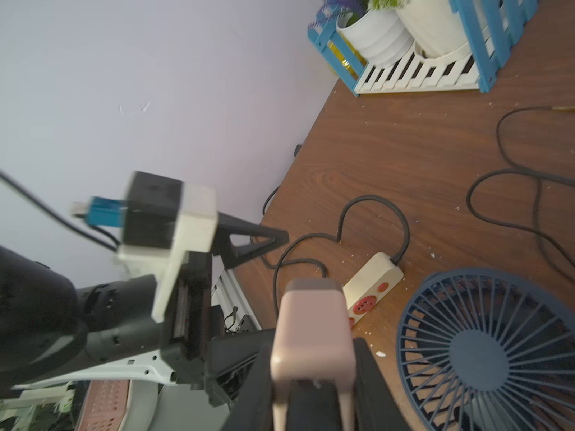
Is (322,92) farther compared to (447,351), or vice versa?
(322,92)

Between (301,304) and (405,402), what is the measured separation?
0.906 ft

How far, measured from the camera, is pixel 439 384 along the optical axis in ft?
0.590

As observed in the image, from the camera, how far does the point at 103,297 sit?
0.197 m

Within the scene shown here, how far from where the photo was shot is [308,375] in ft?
0.219

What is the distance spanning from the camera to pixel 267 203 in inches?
27.29

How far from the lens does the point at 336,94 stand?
0.617 meters

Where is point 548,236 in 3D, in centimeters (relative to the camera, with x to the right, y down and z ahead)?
(26.2, 2.0, 22.2)

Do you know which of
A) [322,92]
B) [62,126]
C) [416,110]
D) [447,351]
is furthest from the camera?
[322,92]

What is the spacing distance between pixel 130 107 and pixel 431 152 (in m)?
0.560

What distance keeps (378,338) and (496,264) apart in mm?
162

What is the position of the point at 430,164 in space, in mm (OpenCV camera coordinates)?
(216, -72, 348)

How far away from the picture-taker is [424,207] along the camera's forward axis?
1.089ft

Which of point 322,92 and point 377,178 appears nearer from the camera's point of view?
point 377,178

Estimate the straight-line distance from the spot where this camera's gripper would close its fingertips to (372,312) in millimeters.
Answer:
276

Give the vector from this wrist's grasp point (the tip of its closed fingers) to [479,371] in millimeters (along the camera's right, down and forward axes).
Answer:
(128, 52, 66)

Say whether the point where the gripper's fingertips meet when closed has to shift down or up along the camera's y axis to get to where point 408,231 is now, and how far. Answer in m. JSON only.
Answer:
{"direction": "up", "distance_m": 0.031}

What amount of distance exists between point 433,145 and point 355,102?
0.248m

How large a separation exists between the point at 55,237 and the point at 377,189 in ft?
2.127

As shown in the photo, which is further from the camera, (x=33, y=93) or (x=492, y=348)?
(x=33, y=93)

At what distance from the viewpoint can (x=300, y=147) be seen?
65.9 centimetres

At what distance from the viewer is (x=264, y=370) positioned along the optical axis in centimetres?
7.6

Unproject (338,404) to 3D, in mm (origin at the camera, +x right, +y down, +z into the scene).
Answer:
(14, 47, 63)

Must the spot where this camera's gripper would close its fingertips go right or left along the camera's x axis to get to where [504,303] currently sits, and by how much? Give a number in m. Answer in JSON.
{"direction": "right", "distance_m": 0.145}

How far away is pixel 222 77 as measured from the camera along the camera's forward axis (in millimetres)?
559

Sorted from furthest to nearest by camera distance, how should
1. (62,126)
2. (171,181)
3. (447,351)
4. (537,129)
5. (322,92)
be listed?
(322,92)
(62,126)
(537,129)
(447,351)
(171,181)

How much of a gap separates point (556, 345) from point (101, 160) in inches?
26.64
